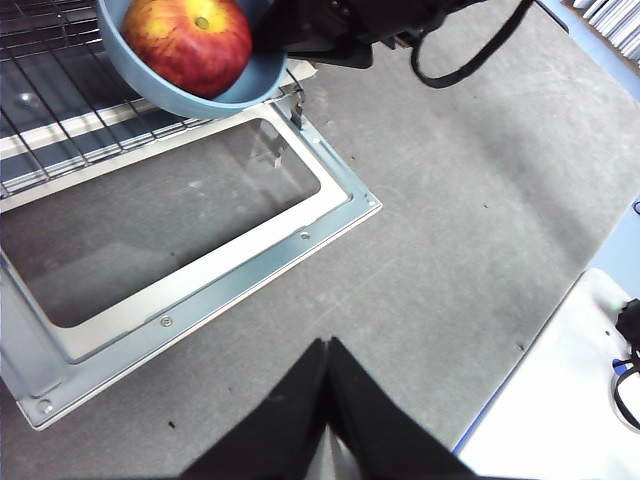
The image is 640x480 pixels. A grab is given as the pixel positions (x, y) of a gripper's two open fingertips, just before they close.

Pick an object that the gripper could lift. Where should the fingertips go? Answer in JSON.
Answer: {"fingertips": [[278, 105], [310, 107]]}

